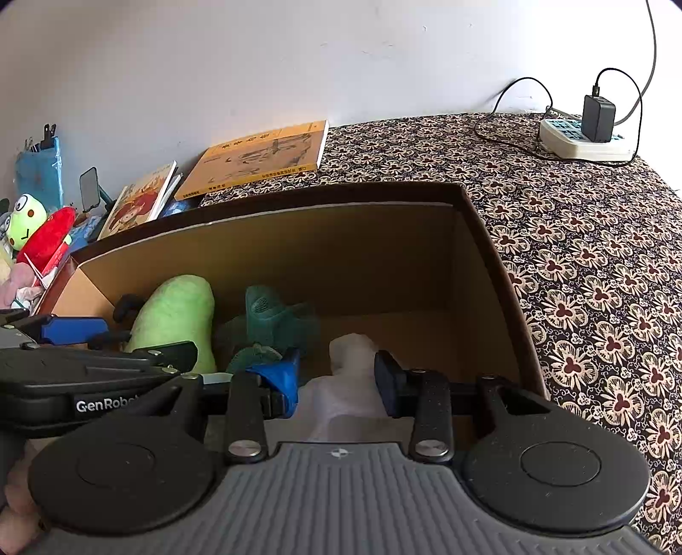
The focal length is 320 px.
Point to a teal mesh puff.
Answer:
[277,316]

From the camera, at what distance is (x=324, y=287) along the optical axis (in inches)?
8.96

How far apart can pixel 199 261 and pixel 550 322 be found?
0.272 m

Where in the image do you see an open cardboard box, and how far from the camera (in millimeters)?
[298,196], 189 millimeters

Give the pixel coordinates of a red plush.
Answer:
[47, 241]

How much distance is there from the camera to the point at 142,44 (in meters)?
0.391

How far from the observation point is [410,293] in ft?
0.736

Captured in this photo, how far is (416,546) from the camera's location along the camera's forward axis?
1.36 inches

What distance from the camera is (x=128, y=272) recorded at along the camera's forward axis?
0.224 meters

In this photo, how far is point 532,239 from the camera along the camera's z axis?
0.271 m

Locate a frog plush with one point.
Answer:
(25, 220)

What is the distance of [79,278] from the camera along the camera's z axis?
0.213 metres

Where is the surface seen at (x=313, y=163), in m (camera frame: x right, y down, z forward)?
(-0.040, -0.161, 0.426)

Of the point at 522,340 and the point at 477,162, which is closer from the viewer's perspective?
the point at 522,340

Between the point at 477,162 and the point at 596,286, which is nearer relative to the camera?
the point at 596,286

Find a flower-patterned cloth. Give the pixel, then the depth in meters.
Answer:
[596, 277], 0.223 meters

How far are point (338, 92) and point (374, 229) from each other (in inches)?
16.96

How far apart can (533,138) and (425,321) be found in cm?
40.1

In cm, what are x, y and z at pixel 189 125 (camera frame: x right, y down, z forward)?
(-31.0, -30.8, 53.6)

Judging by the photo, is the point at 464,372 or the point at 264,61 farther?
the point at 264,61

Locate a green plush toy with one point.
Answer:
(174,311)

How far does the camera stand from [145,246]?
210mm

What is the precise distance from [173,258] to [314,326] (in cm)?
11.9
